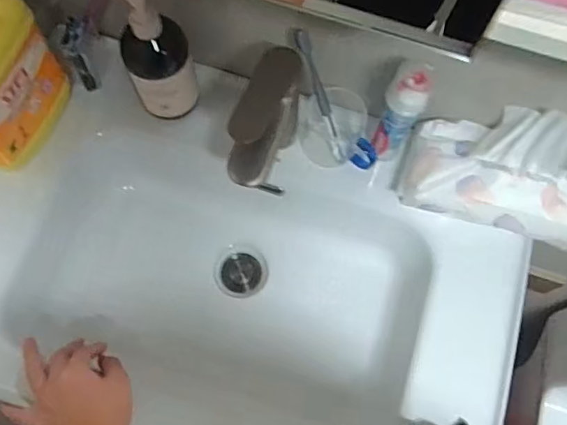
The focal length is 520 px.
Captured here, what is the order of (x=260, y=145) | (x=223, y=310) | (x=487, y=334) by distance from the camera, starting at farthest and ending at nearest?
(x=223, y=310)
(x=487, y=334)
(x=260, y=145)

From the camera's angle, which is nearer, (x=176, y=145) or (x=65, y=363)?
(x=65, y=363)

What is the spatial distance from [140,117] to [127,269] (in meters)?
0.211

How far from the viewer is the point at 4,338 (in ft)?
2.088

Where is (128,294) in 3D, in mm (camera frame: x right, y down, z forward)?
(-213, 114, 724)

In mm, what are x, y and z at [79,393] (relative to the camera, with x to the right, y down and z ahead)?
(-205, 183, 528)

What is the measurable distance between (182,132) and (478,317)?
46.3 cm

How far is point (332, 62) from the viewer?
64.2cm

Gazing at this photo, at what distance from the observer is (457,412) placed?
57.7cm

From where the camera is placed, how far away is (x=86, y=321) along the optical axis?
69.5 centimetres

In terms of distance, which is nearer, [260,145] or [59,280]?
[260,145]

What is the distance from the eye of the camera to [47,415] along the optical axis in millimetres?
527

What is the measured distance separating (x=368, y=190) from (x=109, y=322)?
0.401 meters

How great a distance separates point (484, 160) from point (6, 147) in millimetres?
536

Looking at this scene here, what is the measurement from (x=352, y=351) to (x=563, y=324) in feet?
1.742

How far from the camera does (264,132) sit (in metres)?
0.534

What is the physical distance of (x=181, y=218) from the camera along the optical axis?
759mm

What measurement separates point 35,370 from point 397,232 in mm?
478

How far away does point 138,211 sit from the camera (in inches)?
29.10

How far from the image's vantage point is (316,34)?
25.16 inches

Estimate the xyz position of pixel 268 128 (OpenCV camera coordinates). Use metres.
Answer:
(-0.015, -0.086, 0.534)

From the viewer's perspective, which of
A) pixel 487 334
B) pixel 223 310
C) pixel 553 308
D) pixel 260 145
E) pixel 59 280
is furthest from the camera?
pixel 553 308

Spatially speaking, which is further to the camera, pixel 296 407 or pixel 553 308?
pixel 553 308
